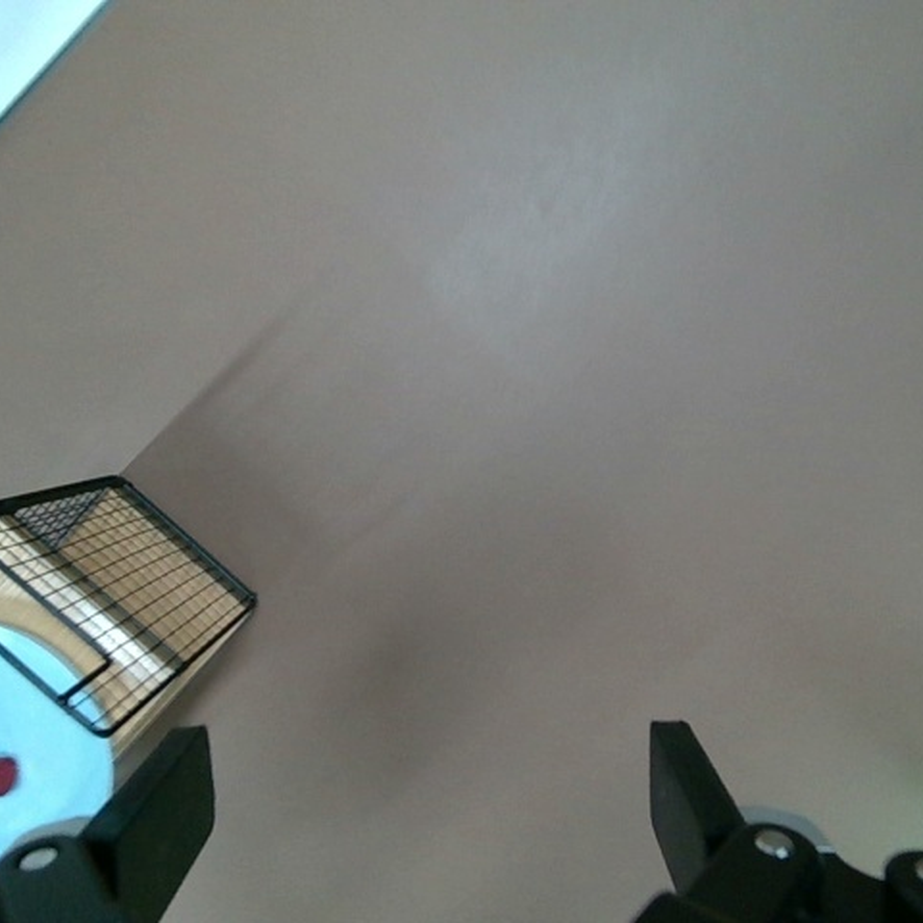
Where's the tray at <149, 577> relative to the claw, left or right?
left
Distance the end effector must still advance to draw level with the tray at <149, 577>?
36.1 cm
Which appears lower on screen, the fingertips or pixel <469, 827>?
pixel <469, 827>
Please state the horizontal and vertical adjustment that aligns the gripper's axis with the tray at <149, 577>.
left by 22.1 cm, down by 6.3 cm
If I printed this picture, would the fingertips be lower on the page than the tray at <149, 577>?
yes
